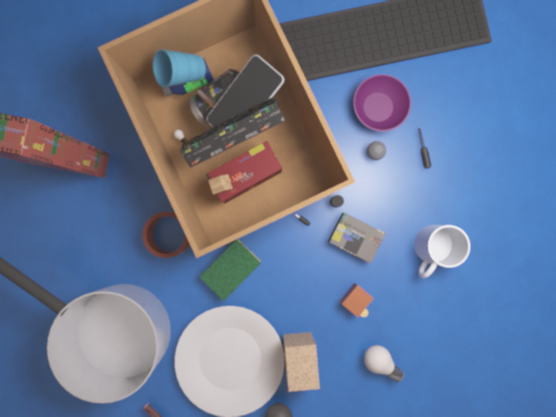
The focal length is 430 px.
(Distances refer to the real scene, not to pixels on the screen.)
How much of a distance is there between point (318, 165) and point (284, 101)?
15.3cm

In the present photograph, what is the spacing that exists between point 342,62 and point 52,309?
0.741 metres

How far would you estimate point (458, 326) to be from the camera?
90.0 centimetres

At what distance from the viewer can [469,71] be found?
91.8cm

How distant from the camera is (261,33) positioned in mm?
880

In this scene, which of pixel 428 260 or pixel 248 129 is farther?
pixel 428 260

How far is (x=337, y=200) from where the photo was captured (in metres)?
0.874

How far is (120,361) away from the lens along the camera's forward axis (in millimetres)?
876

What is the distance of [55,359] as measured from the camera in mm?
781

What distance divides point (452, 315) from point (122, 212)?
72.5cm

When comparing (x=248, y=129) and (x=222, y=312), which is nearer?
(x=248, y=129)

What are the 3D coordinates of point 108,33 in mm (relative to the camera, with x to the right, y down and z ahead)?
(-360, -372, 902)

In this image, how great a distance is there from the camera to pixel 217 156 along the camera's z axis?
89.6 centimetres

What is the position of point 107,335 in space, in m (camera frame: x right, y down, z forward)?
(-0.353, 0.262, 0.877)

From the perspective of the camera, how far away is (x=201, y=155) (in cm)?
75.4

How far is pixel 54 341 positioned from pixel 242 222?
416 mm

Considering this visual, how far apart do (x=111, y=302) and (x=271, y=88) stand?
21.32 inches

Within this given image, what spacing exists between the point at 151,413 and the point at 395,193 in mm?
673

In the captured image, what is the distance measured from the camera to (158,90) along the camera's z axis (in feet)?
2.945

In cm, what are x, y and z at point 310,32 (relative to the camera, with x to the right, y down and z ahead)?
(6.8, -36.8, 89.5)
